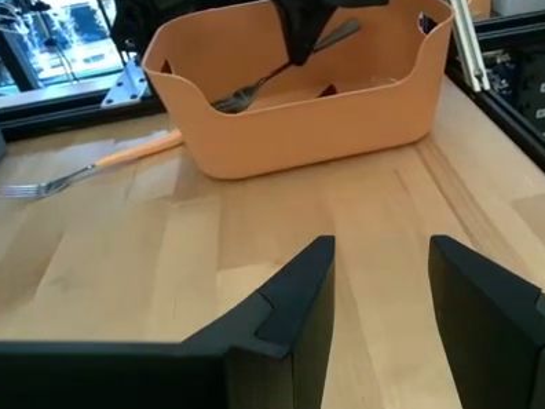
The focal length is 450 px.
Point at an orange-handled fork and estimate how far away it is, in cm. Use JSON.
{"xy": [40, 190], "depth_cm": 44.8}
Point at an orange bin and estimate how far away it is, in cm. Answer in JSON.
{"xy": [215, 51], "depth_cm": 49.0}
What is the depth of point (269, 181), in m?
0.42
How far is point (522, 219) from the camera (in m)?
0.34
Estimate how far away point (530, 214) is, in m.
0.34
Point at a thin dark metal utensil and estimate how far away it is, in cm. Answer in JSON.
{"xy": [245, 95], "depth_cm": 52.2}
